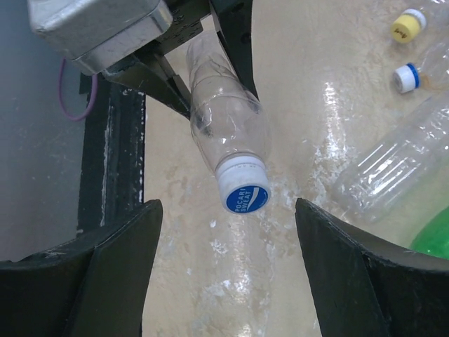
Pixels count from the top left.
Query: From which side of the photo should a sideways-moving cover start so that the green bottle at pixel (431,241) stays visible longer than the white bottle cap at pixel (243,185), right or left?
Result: left
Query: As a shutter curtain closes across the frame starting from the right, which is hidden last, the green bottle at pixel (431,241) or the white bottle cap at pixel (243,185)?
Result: the white bottle cap
